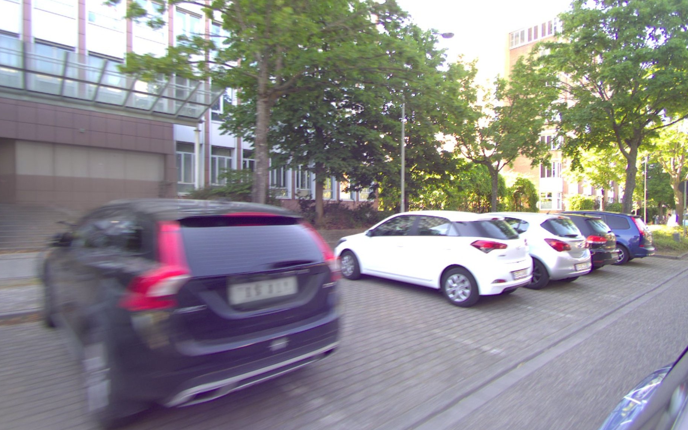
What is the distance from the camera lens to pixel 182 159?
19717 mm

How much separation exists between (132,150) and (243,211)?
1882 cm

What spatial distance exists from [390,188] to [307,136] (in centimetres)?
1035

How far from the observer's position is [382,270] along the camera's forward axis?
23.6 feet

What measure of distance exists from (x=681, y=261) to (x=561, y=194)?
36874mm

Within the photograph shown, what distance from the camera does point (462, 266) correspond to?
5.93 metres

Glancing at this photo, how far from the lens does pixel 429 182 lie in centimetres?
2320

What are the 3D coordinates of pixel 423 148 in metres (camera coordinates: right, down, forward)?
(4.02, -3.26, 18.81)

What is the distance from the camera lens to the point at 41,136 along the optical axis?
1566cm

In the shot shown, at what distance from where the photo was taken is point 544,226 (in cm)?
744

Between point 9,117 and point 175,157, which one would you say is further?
point 175,157

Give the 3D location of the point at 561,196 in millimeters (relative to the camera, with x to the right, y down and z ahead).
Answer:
(25941, -2113, 44765)

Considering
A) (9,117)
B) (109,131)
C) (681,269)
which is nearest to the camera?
(681,269)

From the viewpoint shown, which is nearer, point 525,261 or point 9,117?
point 525,261

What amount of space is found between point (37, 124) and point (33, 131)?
34cm

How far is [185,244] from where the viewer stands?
2.32 metres

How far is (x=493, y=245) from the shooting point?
575cm

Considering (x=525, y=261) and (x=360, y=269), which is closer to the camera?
(x=525, y=261)

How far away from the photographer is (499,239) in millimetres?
5839

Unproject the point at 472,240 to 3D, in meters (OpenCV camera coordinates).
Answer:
(2.02, 0.38, 5.89)

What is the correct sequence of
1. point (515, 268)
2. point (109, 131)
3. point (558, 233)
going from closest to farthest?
point (515, 268), point (558, 233), point (109, 131)

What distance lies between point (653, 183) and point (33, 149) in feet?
180

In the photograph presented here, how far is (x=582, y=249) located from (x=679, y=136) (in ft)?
68.8
